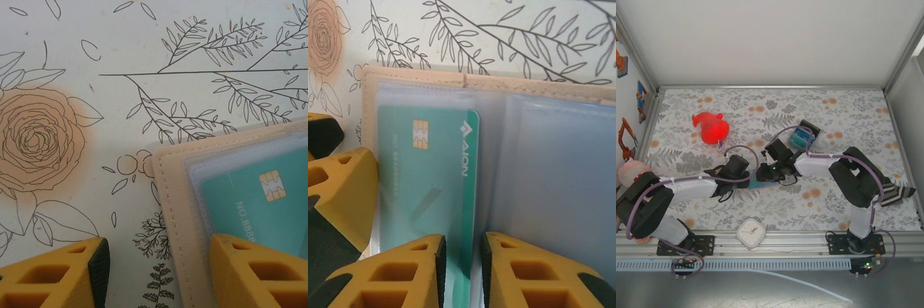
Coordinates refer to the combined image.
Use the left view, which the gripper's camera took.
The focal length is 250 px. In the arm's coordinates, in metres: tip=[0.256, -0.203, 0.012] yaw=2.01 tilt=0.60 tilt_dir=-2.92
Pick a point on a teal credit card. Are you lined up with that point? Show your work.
Teal credit card: at (272, 199)
Going straight down, the gripper lands at: (156, 244)
Gap right in the picture ~ 0.045 m
Gap up in the picture ~ 0.016 m
Picture right, in the arm's axes = (cos(yaw), sin(yaw)) = (cos(2.01), sin(2.01)) = (-0.425, 0.905)
Picture up, in the arm's axes = (-sin(yaw), cos(yaw)) = (-0.905, -0.425)
Move = gap right * picture right + gap up * picture up = 0.045 * (-0.425, 0.905) + 0.016 * (-0.905, -0.425) = (-0.034, 0.034) m
Goal = tip + move = (0.256, -0.203) + (-0.034, 0.034) = (0.222, -0.169) m
Length of the move = sqrt((-0.034)**2 + 0.034**2) = 0.048 m
Lined up (within 0.02 m)? 0.048 >= 0.02, so no
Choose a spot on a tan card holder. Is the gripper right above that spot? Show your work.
Tan card holder: at (172, 192)
Going straight down, the gripper lands at: (156, 244)
Gap right in the picture ~ 0.006 m
Gap up in the picture ~ 0.020 m
Picture right, in the arm's axes = (cos(yaw), sin(yaw)) = (cos(2.01), sin(2.01)) = (-0.425, 0.905)
Picture up, in the arm's axes = (-sin(yaw), cos(yaw)) = (-0.905, -0.425)
Move = gap right * picture right + gap up * picture up = 0.006 * (-0.425, 0.905) + 0.020 * (-0.905, -0.425) = (-0.021, -0.003) m
Goal = tip + move = (0.256, -0.203) + (-0.021, -0.003) = (0.235, -0.206) m
Length of the move = sqrt((-0.021)**2 + (-0.003)**2) = 0.021 m
Lined up (within 0.02 m)? 0.021 >= 0.02, so no
